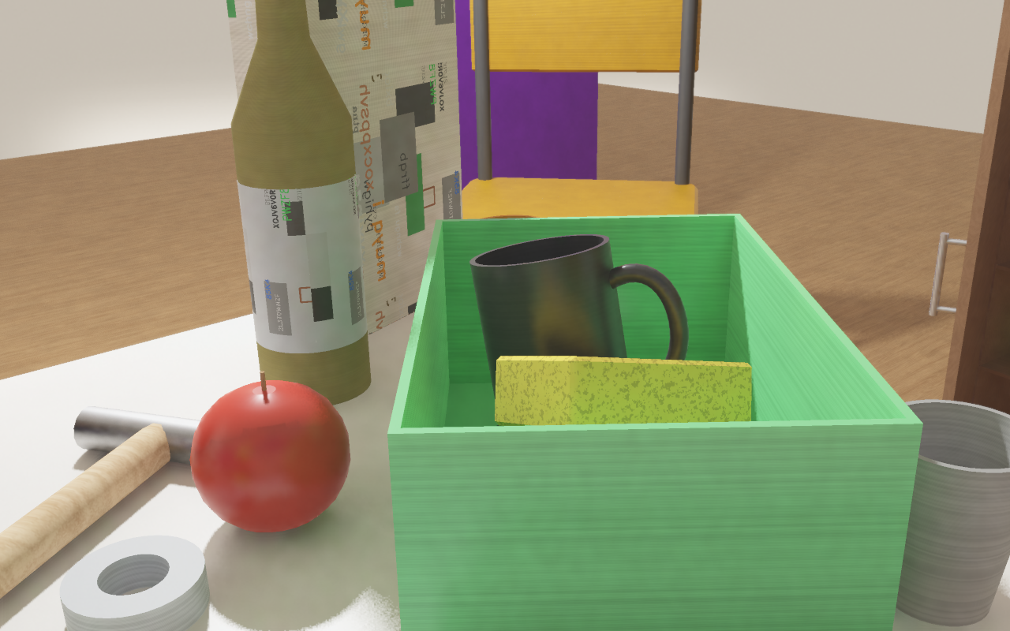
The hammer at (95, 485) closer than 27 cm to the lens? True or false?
false

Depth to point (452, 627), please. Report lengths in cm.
39.9

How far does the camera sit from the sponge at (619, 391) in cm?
42.4

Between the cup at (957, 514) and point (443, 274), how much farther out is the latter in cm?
23.4

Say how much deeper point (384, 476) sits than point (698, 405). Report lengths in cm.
12.8

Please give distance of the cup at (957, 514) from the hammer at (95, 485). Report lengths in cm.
42.5

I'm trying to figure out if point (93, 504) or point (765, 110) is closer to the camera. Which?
point (93, 504)

